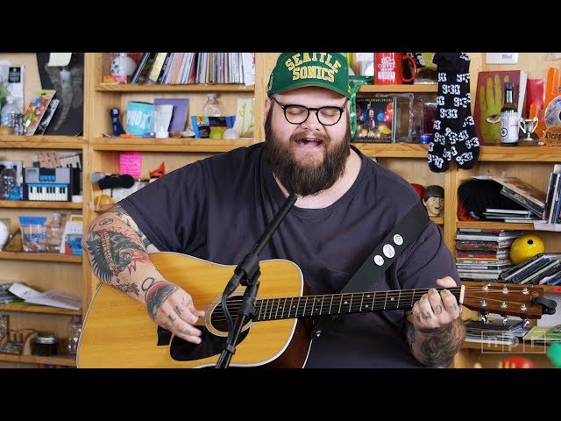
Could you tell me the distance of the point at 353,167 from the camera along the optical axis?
2225 millimetres

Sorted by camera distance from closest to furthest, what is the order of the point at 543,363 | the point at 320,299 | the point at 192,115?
1. the point at 320,299
2. the point at 543,363
3. the point at 192,115

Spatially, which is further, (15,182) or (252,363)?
(15,182)

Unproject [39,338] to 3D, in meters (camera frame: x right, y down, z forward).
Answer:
(-1.33, 0.70, 4.35)

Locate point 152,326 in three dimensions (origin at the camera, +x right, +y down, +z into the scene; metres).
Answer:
(-0.35, 0.32, 2.14)

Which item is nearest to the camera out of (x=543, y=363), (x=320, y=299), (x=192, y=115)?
(x=320, y=299)

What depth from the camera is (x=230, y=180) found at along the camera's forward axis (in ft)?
7.63

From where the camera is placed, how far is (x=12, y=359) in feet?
14.1

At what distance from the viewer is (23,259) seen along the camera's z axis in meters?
4.29

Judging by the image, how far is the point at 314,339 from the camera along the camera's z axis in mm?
2055

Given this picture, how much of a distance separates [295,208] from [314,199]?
59 millimetres

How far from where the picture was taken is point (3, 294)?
4.39 metres

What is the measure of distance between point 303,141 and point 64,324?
9.21 ft

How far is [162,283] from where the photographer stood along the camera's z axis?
2066 mm

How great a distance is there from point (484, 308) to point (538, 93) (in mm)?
2083

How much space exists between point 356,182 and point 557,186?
150 cm

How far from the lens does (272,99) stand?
2184 mm

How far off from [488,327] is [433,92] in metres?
1.12

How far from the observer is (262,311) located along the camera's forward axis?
1.96m

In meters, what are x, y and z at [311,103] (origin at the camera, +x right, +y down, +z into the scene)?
(0.08, -0.29, 2.10)

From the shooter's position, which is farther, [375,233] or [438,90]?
[438,90]

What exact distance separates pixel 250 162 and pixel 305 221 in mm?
319

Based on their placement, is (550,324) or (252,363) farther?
(550,324)
